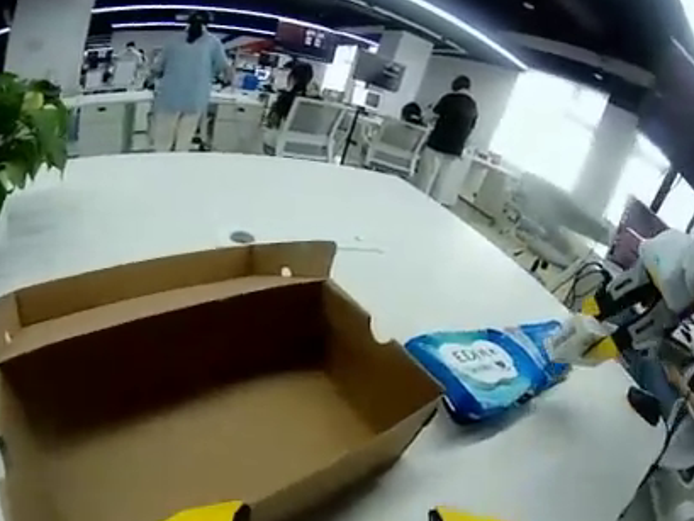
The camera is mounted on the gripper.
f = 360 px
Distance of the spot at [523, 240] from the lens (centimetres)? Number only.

269.6

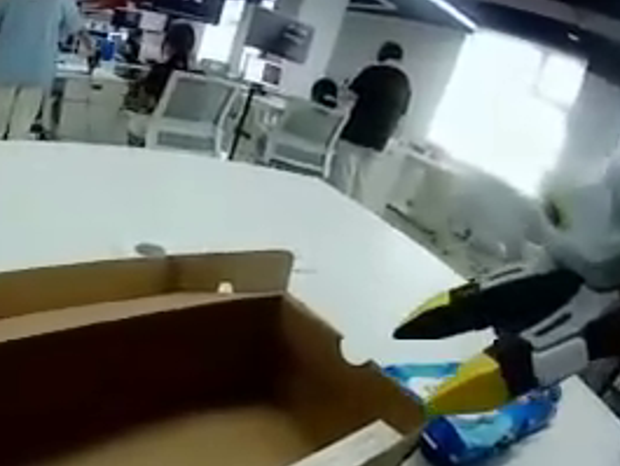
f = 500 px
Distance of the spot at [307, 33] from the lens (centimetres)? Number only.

365.3

